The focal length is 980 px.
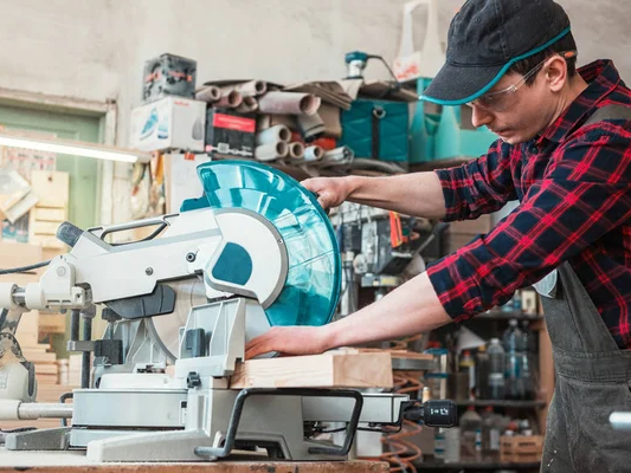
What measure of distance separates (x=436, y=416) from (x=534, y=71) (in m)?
0.59

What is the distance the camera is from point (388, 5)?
622 centimetres

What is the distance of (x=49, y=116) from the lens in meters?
5.25

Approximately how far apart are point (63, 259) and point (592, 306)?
3.16ft

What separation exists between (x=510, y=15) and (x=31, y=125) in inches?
159

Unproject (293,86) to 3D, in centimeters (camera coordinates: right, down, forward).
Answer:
(-12, -77, 500)

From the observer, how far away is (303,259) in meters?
1.76

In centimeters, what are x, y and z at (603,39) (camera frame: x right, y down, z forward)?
(207, -142, 703)

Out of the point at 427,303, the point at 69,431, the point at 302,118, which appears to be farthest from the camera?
the point at 302,118

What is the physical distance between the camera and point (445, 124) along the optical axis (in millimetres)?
5555

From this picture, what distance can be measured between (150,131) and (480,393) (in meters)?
2.51

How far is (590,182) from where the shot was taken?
58.0 inches

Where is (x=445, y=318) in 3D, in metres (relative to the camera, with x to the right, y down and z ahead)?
(0.20, 0.13, 1.49)

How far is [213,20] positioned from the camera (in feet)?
18.4

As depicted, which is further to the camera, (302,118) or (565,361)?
(302,118)

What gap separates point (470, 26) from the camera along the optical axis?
1634 millimetres

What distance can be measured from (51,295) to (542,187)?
92 cm

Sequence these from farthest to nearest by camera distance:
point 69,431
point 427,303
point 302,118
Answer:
point 302,118 → point 69,431 → point 427,303

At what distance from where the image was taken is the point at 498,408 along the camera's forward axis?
20.3 feet

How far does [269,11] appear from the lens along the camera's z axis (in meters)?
5.79

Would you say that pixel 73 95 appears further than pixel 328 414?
Yes

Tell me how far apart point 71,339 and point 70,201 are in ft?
11.1

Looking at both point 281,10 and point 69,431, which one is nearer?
point 69,431
